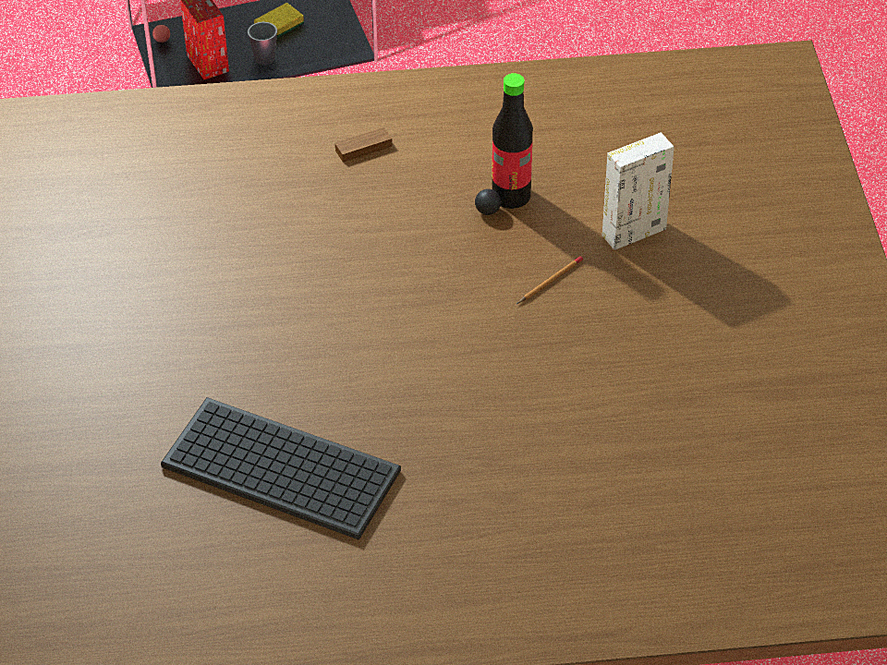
does the camera sit more than 30 feet from the box near 637,190
Format: JSON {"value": false}
does the camera sit more than 20 feet from the pen near 551,279
Format: JSON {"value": false}
does the camera sit more than 5.1 feet from the bottle near 512,147
Format: JSON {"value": true}
